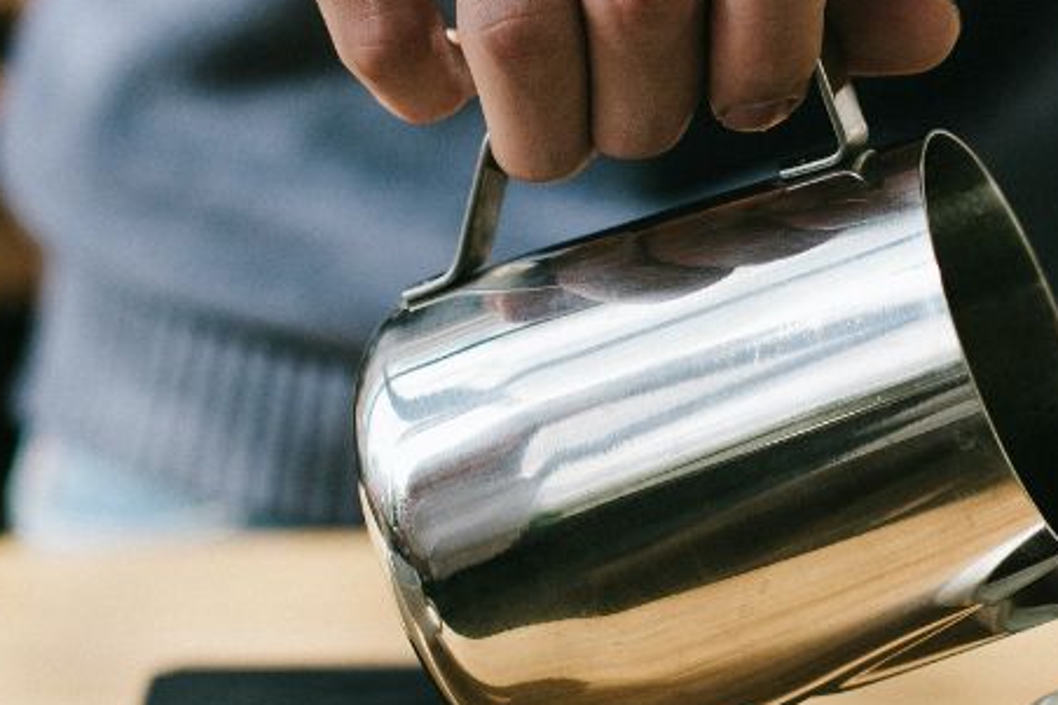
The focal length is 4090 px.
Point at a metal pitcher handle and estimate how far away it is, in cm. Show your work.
Position in the image: (499, 181)
Endpoints: (399, 300), (860, 108)
Apparent span = √((860 − 399)² + (300 − 108)²) = 499 px
Real span ≈ 9.1 cm
Depth = focal length × real span ÷ apparent span = 4090 × 9.1 ÷ 499 = 74.6 cm
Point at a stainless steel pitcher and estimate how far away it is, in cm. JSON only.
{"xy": [729, 453], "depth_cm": 70.5}
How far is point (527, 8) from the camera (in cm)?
69.9
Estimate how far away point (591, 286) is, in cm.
72.5
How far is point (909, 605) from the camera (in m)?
0.709
